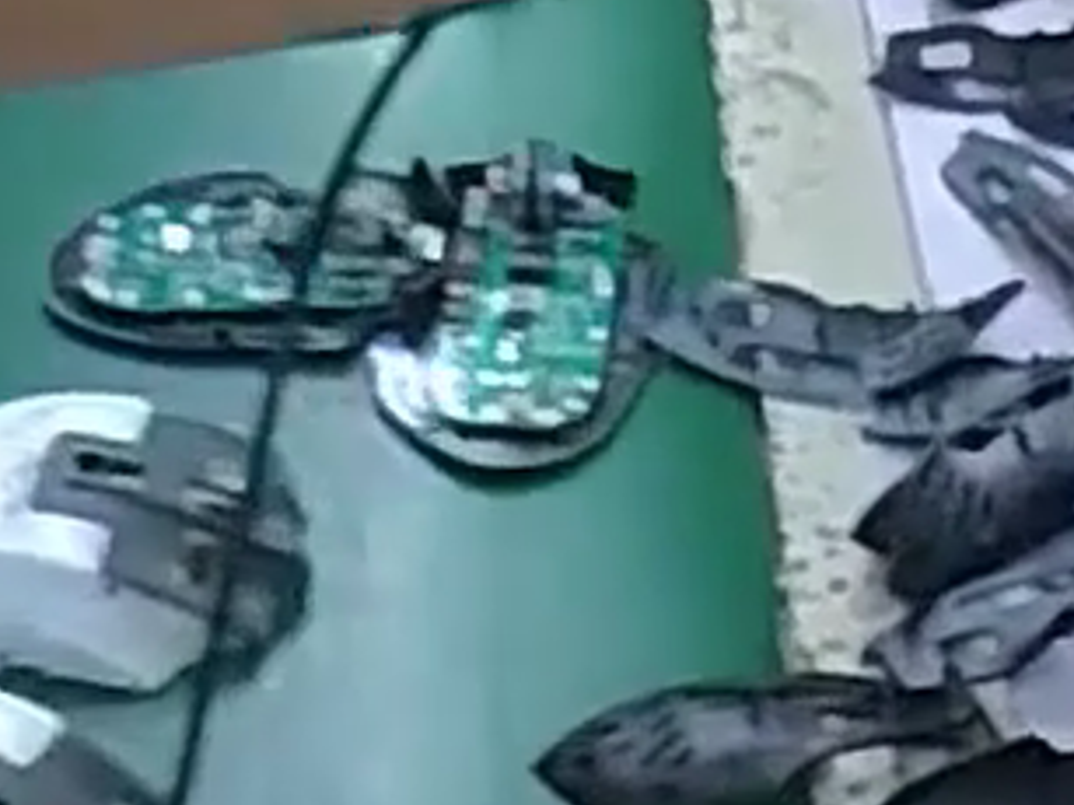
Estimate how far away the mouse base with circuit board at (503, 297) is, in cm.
64.2
